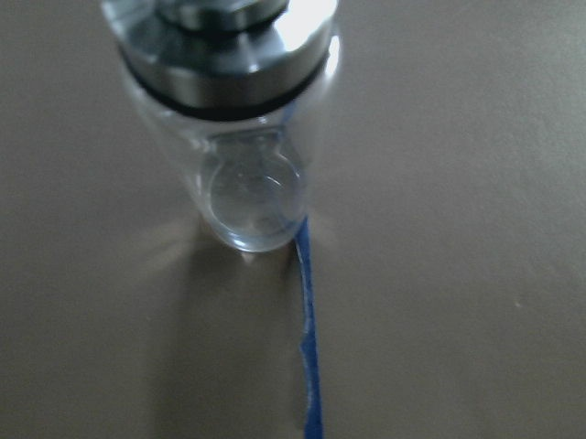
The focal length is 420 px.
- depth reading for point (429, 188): 257 millimetres
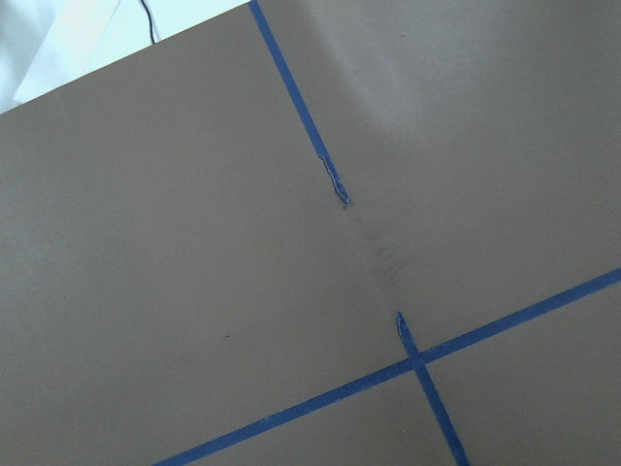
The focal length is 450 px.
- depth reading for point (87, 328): 422 millimetres
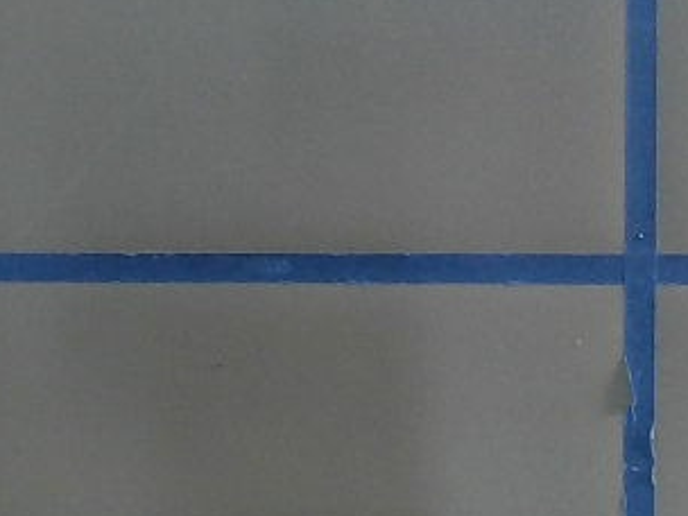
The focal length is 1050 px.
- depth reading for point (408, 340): 345 millimetres
